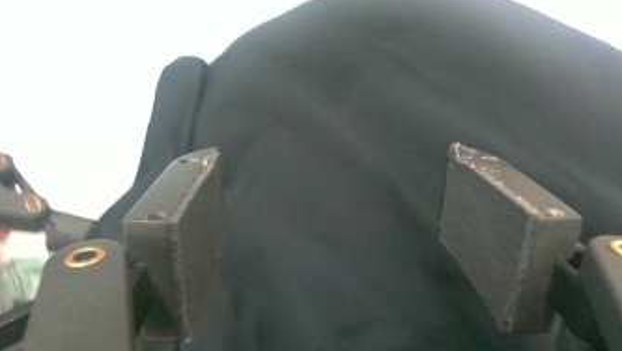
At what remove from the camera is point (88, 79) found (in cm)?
23.6

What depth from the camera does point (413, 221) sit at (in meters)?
0.13

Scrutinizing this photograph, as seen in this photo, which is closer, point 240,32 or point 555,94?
point 555,94

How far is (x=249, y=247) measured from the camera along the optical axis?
0.469 feet

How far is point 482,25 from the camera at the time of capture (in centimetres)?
14.1

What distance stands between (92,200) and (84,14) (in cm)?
13.3

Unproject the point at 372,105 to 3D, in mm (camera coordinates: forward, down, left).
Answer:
(142, -24, -21)

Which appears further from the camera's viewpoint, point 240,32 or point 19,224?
point 240,32

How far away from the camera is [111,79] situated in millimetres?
232

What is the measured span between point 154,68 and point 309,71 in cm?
12.0

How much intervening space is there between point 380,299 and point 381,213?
28 millimetres

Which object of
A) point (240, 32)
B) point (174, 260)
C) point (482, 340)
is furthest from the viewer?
point (240, 32)

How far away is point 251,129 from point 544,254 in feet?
0.34

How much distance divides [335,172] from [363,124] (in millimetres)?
20

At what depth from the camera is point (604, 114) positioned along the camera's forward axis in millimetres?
124

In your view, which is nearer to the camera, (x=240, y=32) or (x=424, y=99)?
(x=424, y=99)

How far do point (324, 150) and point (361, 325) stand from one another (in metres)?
0.06

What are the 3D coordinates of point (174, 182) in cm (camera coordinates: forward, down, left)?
(8.8, 0.1, 3.0)

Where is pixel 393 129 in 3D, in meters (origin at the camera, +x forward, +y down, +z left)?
(0.139, -0.015, -0.028)

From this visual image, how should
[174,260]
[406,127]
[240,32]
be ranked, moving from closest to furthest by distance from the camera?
[174,260] < [406,127] < [240,32]

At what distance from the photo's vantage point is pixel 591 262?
69 millimetres

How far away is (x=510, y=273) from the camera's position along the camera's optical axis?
0.08m

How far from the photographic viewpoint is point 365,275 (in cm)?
13.2
